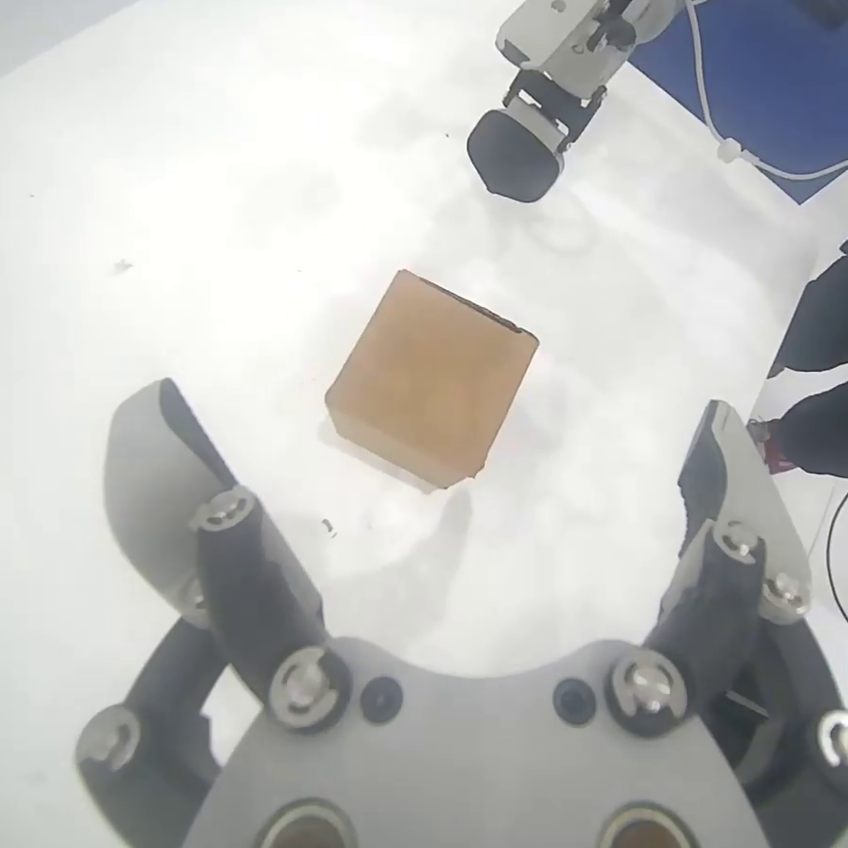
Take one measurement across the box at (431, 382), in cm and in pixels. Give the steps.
Real size ≈ 8.0 cm
Edges: (357, 343), (503, 420)
Size in the image = √((503 - 357)² + (420 - 343)²) = 165 px
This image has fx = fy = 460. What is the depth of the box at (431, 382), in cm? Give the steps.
Distance = focal length × real size / size in the image = 460 × 8.0 / 165 = 22.3 cm
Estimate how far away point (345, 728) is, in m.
0.055
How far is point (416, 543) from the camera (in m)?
0.274
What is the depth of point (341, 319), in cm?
30.2
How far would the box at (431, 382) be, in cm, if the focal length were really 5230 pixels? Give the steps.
Distance = focal length × real size / size in the image = 5230 × 8.0 / 165 = 253.6 cm
